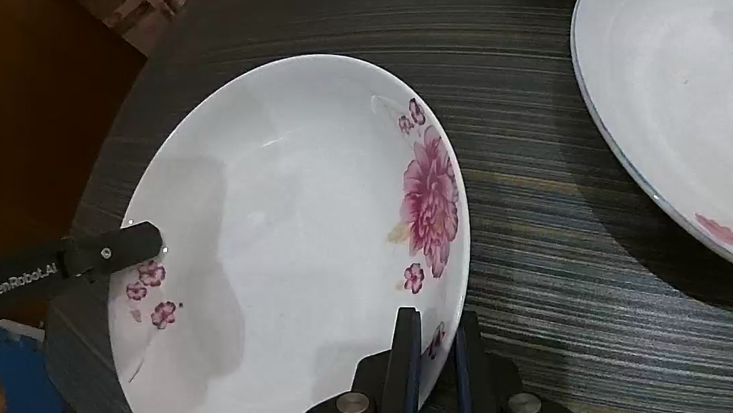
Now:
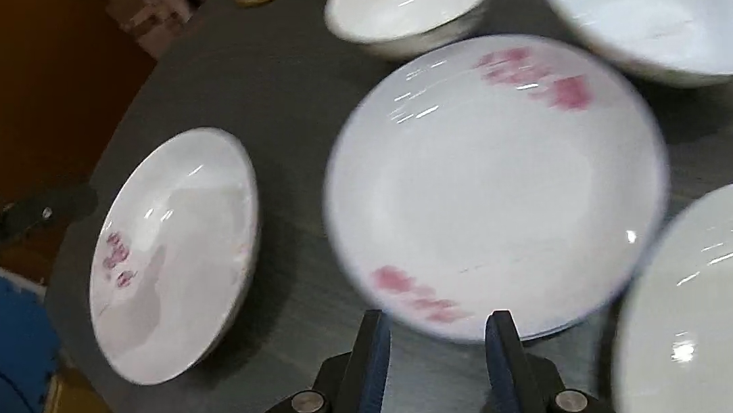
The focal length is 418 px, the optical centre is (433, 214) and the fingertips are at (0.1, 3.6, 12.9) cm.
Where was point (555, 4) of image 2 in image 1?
out of view
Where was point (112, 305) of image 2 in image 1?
[149, 355]
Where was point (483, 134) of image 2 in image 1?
[723, 43]
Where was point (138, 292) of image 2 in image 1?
[191, 329]
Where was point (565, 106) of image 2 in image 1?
out of view
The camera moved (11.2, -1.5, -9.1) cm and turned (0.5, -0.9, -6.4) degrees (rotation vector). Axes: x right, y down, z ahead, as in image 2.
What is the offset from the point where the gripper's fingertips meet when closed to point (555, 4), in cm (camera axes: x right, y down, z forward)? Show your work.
Match in image 1: out of view, so can't triangulate
Depth by eye ≈ 19.4 cm
Right of the camera ≈ 6.5 cm
Down from the camera ≈ -11.1 cm
From the fingertips = (right, down, depth) − fingertips = (6.5, -11.1, 19.4) − (0.1, 3.6, 12.9) = (6.4, -14.7, 6.5) cm
Would the fingertips close on that exact spot? no
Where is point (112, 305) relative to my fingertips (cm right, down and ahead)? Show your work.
Match in image 1: (149, 355)
Lens distortion: too large to triangulate
Depth by eye ≈ 23.9 cm
Right of the camera ≈ -24.0 cm
Down from the camera ≈ 6.7 cm
From the fingertips = (right, down, depth) − fingertips = (-24.0, 6.7, 23.9) − (0.1, 3.6, 12.9) = (-24.1, 3.1, 11.0) cm
Would the fingertips close on that exact spot? no
